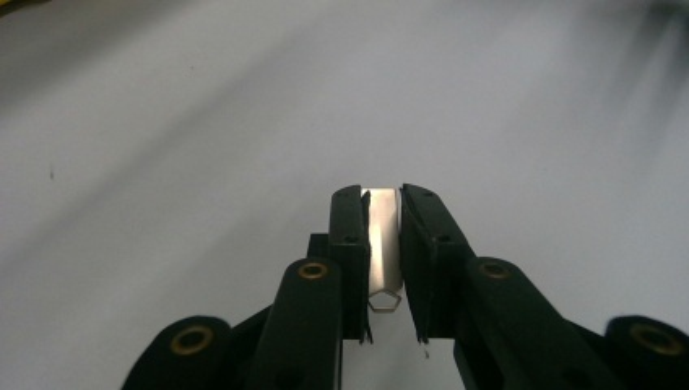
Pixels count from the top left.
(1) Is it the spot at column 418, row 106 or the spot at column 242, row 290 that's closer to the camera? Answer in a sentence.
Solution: The spot at column 242, row 290 is closer.
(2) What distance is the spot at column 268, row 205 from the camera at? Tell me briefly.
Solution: About 14.7 cm from the camera.
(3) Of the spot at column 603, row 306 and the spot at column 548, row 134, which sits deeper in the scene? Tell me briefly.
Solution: Farther: the spot at column 548, row 134
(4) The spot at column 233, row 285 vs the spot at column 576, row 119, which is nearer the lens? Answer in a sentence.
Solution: The spot at column 233, row 285 is closer.
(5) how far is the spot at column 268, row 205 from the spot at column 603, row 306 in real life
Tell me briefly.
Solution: ~14.3 cm
